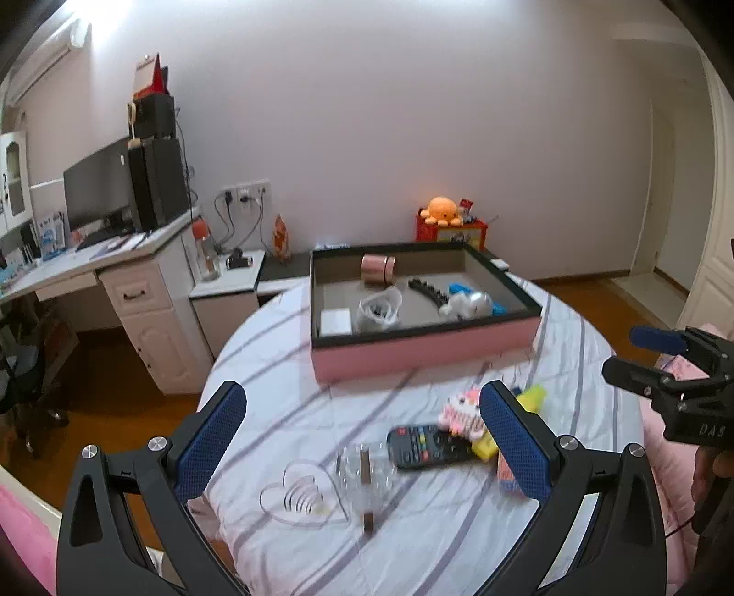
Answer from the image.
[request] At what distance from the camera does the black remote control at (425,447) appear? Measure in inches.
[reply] Looks like 8.4 inches.
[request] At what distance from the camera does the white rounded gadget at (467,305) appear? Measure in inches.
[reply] Looks like 12.8 inches.
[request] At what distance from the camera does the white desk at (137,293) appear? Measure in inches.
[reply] Looks like 31.7 inches.
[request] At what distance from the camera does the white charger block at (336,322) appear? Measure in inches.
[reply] Looks like 13.6 inches.
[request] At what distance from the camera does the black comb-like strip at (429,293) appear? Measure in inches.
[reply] Looks like 16.7 inches.
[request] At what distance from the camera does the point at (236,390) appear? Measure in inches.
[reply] Looks like 3.9 inches.
